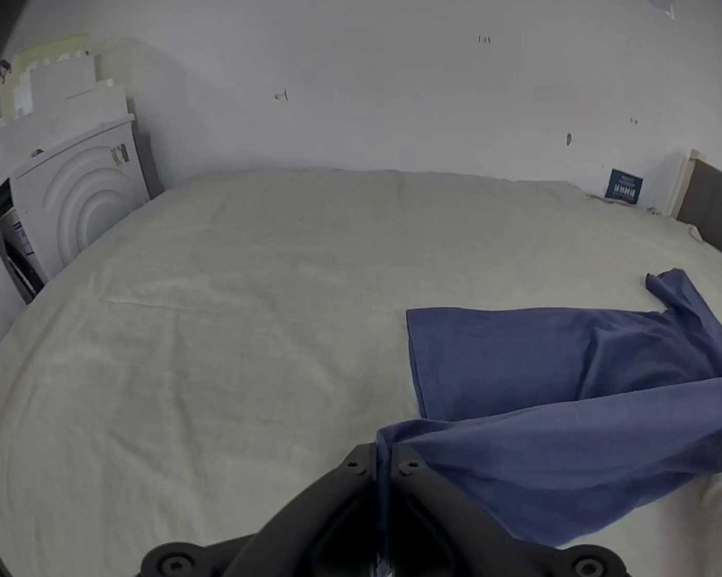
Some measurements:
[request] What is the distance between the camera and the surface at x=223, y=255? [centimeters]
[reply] 46.8cm.
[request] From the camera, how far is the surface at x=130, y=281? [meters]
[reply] 0.433m.
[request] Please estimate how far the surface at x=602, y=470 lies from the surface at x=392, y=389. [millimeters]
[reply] 197mm.
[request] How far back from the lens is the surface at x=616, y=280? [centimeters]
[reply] 38.4cm.
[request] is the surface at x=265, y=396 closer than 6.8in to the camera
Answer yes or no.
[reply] No.
